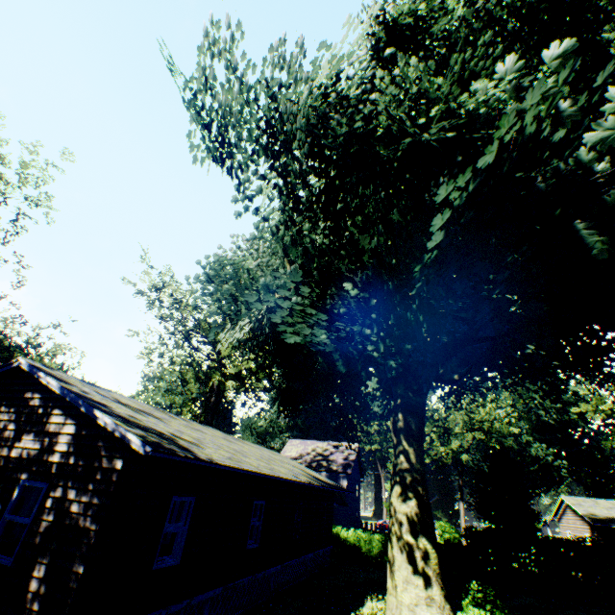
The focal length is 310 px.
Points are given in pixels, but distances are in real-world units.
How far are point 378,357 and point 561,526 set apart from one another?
4345 cm

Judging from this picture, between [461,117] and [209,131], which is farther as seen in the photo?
[209,131]

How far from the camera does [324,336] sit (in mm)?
9922

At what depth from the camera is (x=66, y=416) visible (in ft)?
28.2

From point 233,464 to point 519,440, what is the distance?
263 ft

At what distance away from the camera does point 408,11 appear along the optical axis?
8.46 metres

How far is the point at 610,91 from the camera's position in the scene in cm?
517

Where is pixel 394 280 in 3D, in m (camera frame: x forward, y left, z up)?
(11.79, -3.33, 1.05)

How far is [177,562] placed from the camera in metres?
8.52

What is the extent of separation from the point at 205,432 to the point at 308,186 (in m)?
11.5

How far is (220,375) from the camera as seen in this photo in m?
28.7

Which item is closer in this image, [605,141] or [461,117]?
[605,141]

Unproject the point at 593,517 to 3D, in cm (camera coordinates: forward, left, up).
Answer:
(2811, -2613, -1919)

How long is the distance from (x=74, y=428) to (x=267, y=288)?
325 inches

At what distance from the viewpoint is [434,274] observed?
320 inches

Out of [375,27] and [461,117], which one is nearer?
[461,117]

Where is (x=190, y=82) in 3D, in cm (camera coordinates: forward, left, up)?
(921, 350, 675)

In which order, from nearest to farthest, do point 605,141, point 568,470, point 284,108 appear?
point 605,141
point 284,108
point 568,470

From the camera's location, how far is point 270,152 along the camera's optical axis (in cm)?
929

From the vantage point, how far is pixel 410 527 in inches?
465

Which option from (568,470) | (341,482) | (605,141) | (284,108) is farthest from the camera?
(568,470)

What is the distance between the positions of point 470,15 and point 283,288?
12.0 m

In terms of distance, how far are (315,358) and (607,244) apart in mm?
11144
